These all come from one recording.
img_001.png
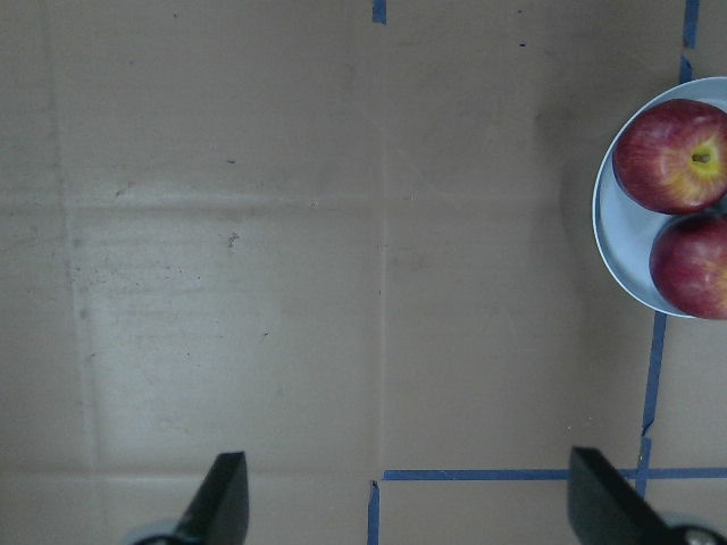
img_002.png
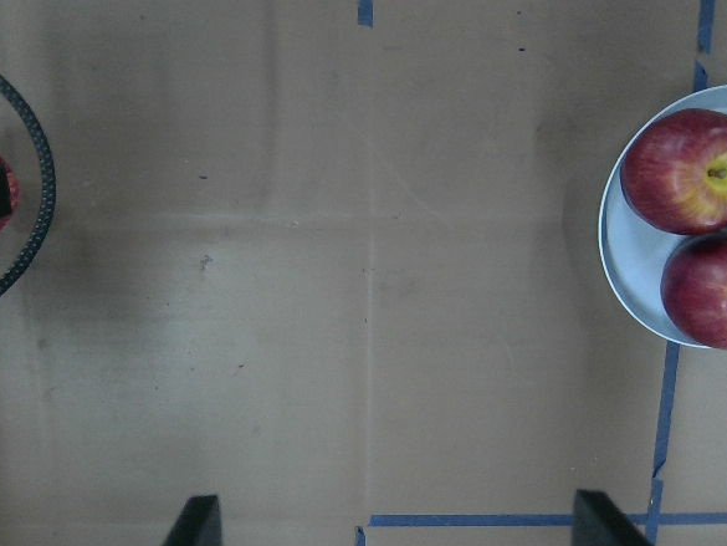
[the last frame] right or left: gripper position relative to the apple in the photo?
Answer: left
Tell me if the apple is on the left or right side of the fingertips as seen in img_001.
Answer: right
